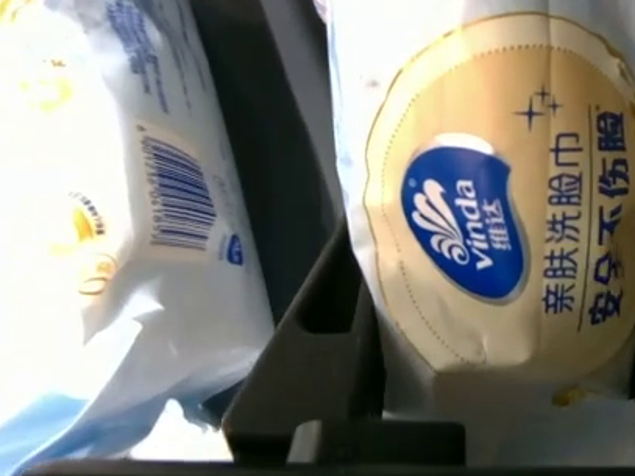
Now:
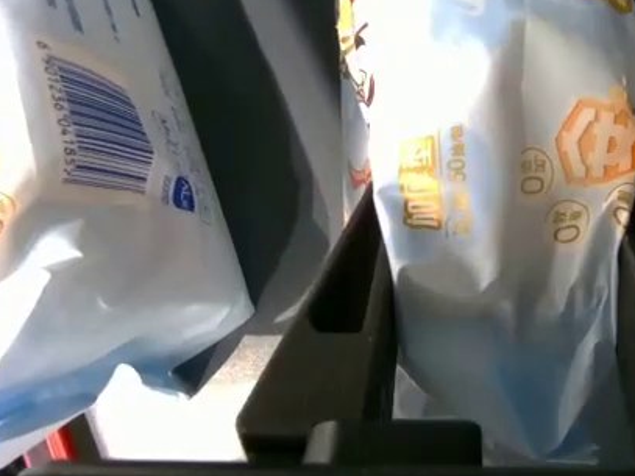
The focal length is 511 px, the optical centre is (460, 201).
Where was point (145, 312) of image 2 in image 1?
[201, 356]
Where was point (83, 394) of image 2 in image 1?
[142, 427]
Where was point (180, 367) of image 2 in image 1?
[209, 400]
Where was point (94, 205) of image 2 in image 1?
[172, 264]
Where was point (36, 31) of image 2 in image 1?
[137, 117]
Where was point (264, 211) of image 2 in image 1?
[293, 259]
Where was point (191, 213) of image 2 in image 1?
[239, 266]
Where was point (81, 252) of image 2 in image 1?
[162, 304]
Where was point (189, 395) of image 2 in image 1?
[214, 428]
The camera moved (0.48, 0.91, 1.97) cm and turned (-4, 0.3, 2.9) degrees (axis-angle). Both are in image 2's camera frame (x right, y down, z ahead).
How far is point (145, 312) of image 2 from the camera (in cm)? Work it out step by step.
Same point in image 1: (201, 356)
Lens distortion: small
With the camera's turn undone = (201, 356) rotated by (4, -0.3, -2.9) degrees = (210, 331)
Parallax in x = 210 - 145 = 65 px
Pixels from centre = 210 - 460 = -250 px
Depth = (focal length · move right - pixels from centre · move ahead) / parallax = (511 · 0.48 - (-250) · 1.97) / 65 = (245.28 - (-492.5)) / 65 = 737.78 / 65 = 11.4 cm
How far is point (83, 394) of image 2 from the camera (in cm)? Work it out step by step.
Same point in image 1: (142, 427)
Lens distortion: small
With the camera's turn undone = (142, 427) rotated by (4, -0.3, -2.9) degrees = (158, 401)
Parallax in x = 158 - 83 = 75 px
Pixels from centre = 158 - 460 = -302 px
Depth = (focal length · move right - pixels from centre · move ahead) / parallax = (511 · 0.48 - (-302) · 1.97) / 75 = (245.28 - (-594.94)) / 75 = 840.22 / 75 = 11.2 cm
